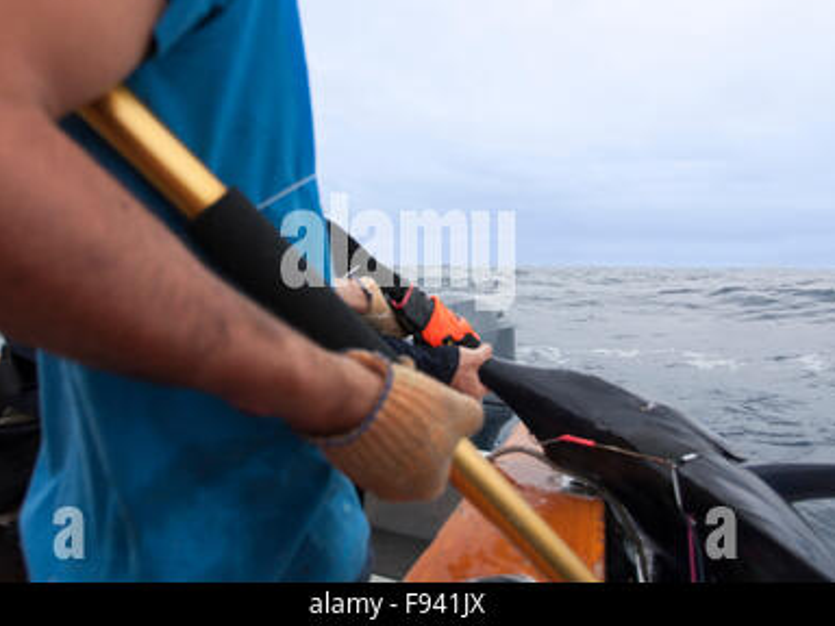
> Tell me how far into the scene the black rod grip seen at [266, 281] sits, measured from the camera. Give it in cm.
roughly 55.7 cm
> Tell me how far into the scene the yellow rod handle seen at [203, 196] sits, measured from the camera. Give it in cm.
roughly 51.7 cm
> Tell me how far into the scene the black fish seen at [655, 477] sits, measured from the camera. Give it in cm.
roughly 110.0 cm
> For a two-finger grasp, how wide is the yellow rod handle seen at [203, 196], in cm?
roughly 3.4 cm
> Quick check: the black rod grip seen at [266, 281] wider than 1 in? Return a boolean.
true
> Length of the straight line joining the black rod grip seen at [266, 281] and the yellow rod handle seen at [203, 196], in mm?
roughly 87 mm
